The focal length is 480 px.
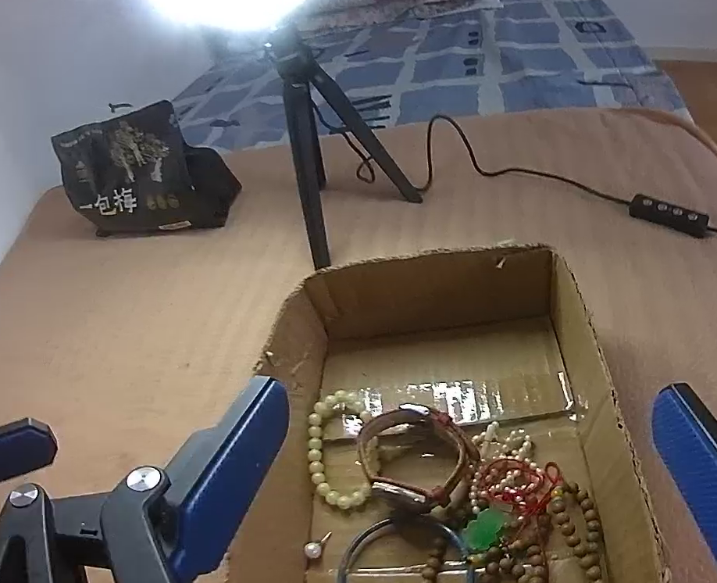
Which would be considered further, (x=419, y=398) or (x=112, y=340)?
(x=112, y=340)

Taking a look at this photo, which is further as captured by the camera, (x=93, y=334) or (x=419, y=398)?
(x=93, y=334)

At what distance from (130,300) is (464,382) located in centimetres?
34.9

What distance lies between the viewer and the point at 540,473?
228mm

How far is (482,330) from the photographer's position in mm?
307

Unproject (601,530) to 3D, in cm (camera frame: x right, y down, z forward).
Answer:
(11.1, 12.2, 19.4)

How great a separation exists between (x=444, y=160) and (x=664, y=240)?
0.242 meters

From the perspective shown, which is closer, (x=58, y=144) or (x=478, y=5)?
(x=58, y=144)

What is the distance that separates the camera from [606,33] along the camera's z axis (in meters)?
0.718

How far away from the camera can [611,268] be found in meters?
0.323

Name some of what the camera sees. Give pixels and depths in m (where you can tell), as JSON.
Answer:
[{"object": "blue bangle", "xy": [405, 578]}, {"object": "small tripod", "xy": [314, 141]}, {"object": "brown watch", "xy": [419, 453], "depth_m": 0.262}, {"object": "black printed bag", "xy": [142, 172], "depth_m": 0.490}, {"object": "shallow cardboard box", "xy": [579, 323], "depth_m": 0.233}]

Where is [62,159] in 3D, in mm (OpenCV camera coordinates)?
(-390, -150, 516)

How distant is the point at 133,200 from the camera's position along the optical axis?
51.4cm

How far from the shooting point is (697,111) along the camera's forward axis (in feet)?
3.303

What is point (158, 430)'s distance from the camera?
13.09 inches

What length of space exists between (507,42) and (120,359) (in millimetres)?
779

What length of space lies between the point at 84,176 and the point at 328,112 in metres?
0.366

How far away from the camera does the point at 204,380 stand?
1.166ft
